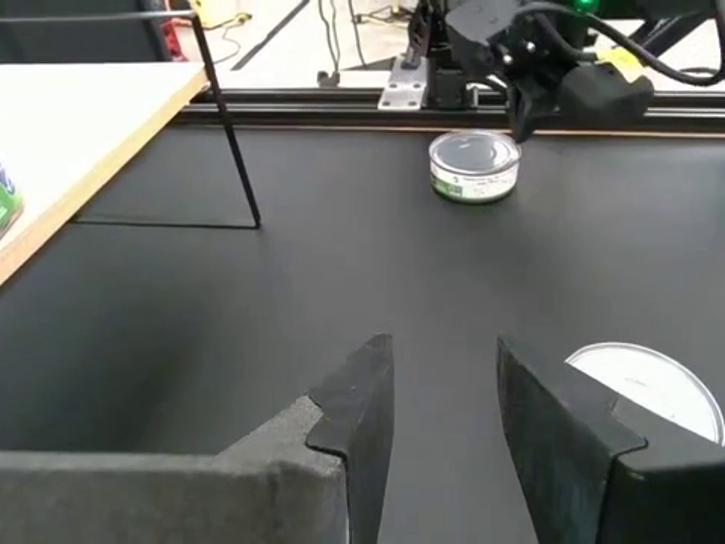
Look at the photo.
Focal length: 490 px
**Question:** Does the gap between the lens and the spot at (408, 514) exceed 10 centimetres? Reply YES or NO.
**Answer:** YES.

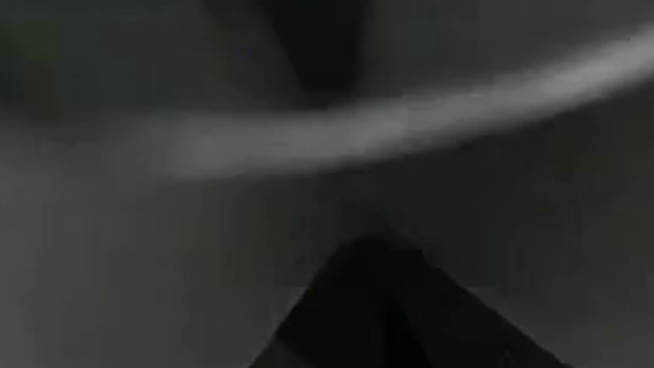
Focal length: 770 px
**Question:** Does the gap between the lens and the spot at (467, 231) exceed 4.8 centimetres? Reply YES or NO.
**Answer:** YES.

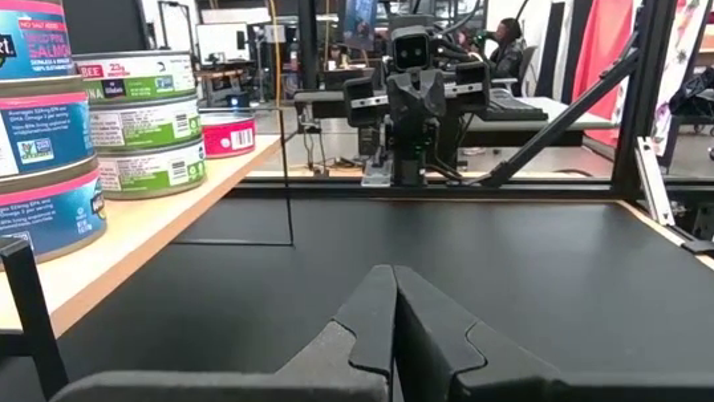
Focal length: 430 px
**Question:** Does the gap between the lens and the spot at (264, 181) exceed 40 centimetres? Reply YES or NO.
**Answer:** YES.

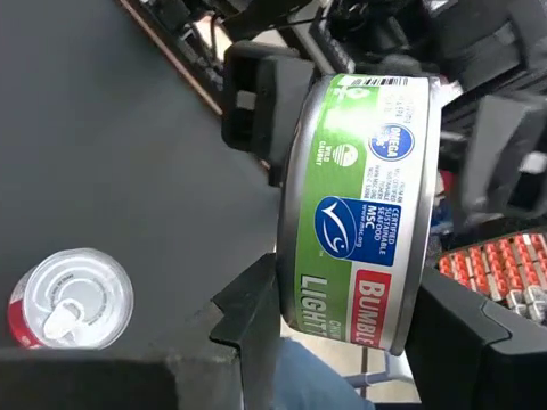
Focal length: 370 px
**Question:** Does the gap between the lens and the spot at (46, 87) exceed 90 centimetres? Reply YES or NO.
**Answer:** NO.

